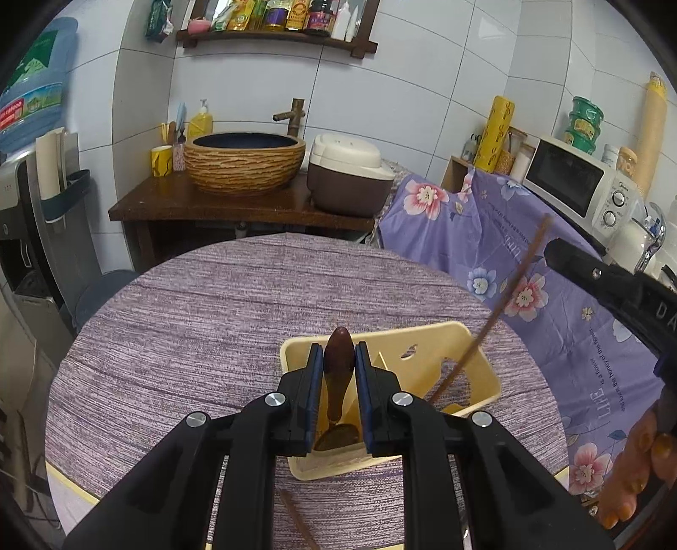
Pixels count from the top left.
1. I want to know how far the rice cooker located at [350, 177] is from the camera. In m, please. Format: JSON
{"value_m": 0.58}
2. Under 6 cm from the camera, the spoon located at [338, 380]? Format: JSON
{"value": false}
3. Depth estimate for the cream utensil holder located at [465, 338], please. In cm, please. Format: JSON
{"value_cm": 18}
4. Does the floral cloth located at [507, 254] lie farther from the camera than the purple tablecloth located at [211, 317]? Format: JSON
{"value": true}
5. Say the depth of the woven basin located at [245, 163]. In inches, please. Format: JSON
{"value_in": 22}
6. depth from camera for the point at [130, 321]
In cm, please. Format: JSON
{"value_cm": 28}
